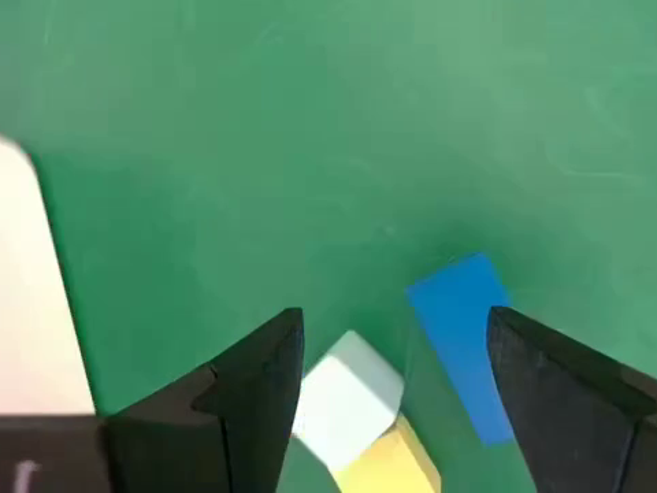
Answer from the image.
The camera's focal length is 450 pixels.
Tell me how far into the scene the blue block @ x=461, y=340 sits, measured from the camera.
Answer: 14.1 centimeters
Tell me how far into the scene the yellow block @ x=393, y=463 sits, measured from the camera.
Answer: 14.6 centimeters
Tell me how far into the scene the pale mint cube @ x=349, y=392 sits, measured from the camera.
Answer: 13.3 centimeters
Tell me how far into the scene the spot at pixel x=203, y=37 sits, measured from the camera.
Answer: 17.2 centimeters
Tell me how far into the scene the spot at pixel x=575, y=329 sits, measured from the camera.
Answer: 14.5 centimeters
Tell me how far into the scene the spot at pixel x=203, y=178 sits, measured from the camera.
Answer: 17.7 centimeters
